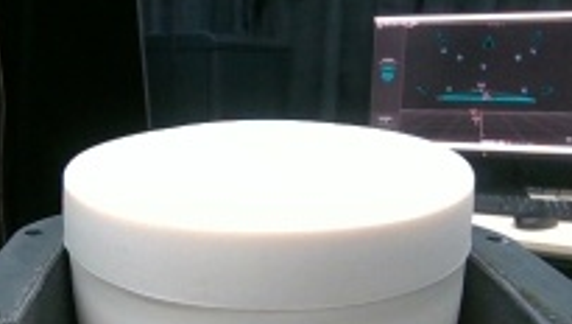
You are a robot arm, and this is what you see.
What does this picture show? A round white container with a smooth top sits between two dark gripper jaws, with a lit computer screen on a desk and dark drapes behind it.
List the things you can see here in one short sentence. I can see a round white container, dark gripper parts, a monitor, a keyboard, a light-coloured desk and dark curtains.
distance the white-lidded jar @ 269,300 and pixel 489,311 Approximately 3.5 cm.
In this image, which is closer: pixel 484,222 or the white-lidded jar @ 269,300? Going with the white-lidded jar @ 269,300.
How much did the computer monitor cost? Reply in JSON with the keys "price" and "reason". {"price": null, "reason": "The photo can't show what the monitor cost."}
